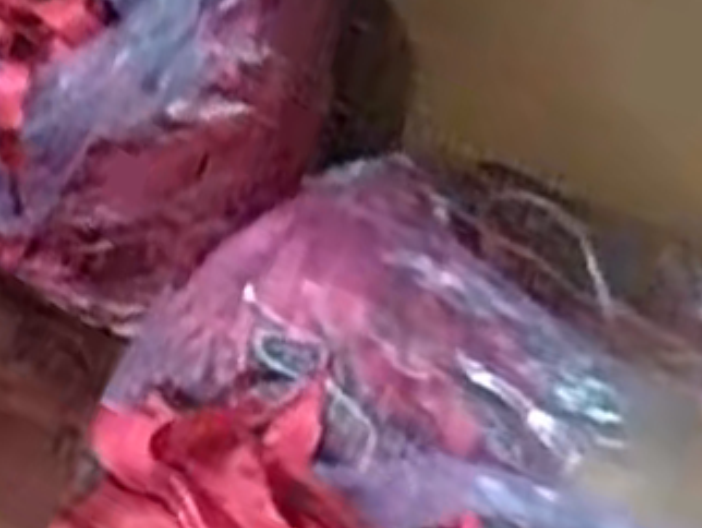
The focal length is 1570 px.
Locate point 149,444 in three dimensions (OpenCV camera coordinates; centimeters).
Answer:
(-8.2, 7.4, 63.8)

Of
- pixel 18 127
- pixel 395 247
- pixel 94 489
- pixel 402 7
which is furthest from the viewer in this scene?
pixel 402 7

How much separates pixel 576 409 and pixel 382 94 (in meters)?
0.465

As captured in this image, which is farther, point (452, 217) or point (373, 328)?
point (452, 217)

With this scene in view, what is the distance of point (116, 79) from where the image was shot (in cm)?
80.7

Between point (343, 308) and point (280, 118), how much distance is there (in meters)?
0.166

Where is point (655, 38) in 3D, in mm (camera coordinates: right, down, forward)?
(222, -166, 1175)

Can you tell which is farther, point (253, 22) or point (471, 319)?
point (253, 22)

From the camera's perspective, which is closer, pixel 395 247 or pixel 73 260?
pixel 395 247

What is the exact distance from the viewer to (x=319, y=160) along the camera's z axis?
0.832 metres

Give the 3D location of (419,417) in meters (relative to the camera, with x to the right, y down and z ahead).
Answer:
(0.028, 0.064, 0.657)

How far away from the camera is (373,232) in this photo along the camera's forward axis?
74.3 cm

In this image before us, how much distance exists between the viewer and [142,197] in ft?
2.740

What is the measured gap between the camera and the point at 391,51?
3.435 feet

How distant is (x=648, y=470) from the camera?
0.661 m

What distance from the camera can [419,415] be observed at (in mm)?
657

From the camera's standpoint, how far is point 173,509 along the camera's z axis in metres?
0.607

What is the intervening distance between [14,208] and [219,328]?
0.184 meters

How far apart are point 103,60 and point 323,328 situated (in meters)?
0.214

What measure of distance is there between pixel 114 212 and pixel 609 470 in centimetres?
32.3

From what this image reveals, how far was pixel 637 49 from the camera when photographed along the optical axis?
1199 mm

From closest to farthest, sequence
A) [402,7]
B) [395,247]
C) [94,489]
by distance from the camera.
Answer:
[94,489] < [395,247] < [402,7]

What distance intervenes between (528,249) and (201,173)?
17.6 centimetres
